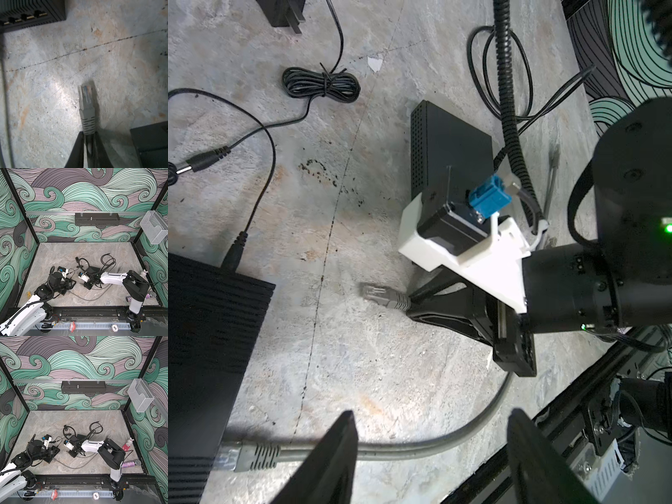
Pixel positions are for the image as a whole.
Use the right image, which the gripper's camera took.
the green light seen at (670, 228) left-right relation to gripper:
Right.
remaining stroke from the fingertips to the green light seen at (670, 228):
4.3 centimetres.
